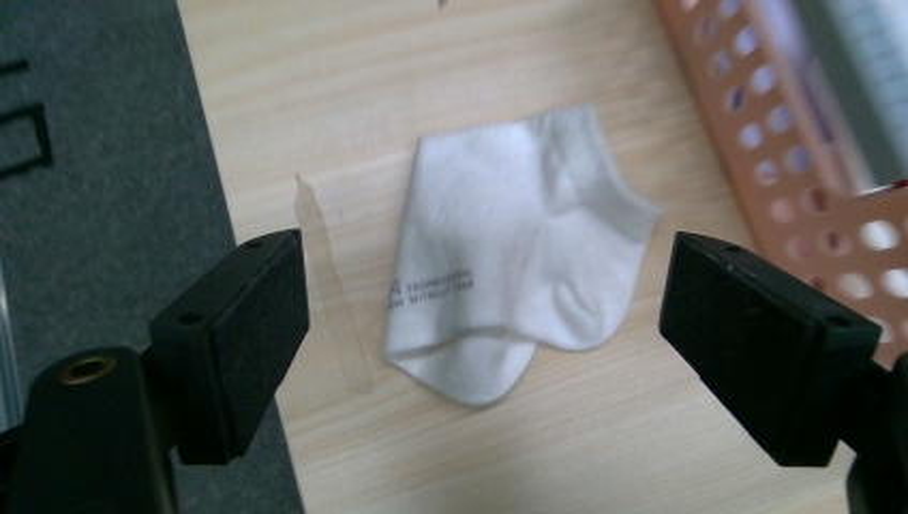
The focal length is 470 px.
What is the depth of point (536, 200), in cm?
19.2
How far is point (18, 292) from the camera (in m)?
0.821
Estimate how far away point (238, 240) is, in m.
0.186
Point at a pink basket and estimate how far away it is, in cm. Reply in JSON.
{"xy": [774, 138], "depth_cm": 16.2}
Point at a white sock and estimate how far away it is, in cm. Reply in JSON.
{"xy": [517, 247], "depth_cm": 18.9}
